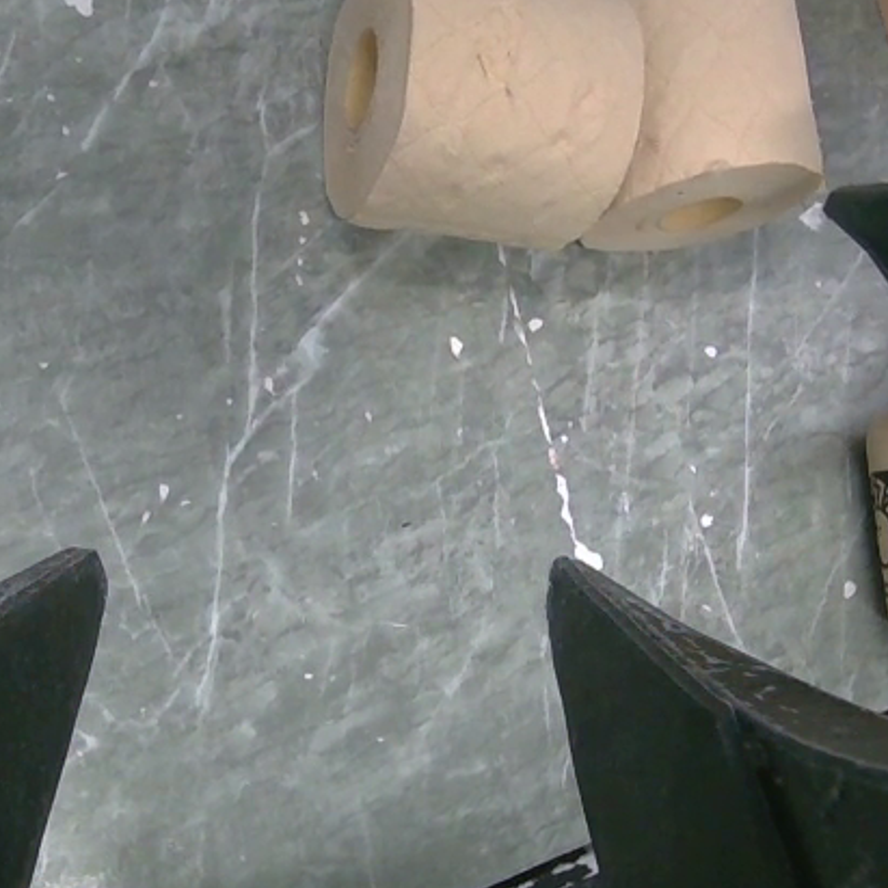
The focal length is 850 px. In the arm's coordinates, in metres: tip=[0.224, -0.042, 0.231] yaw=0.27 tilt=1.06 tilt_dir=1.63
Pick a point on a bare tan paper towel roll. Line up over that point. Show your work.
Bare tan paper towel roll: pixel (485, 76)
Where the gripper would land: (183, 593)
Error right in the image ≈ 0.093 m
Error up in the image ≈ 0.195 m
Image right, in the arm's axes = (cos(yaw), sin(yaw)) = (cos(0.27), sin(0.27)) = (0.964, 0.267)
Image up, in the arm's axes = (-sin(yaw), cos(yaw)) = (-0.267, 0.964)
Move = error right * image right + error up * image up = 0.093 * (0.964, 0.267) + 0.195 * (-0.267, 0.964) = (0.038, 0.213) m
Goal = tip + move = (0.224, -0.042) + (0.038, 0.213) = (0.262, 0.171) m
Length of the move = sqrt(0.038^2 + 0.213^2) = 0.216 m
Already lined up (within 0.02 m)? 0.216 >= 0.02, so no
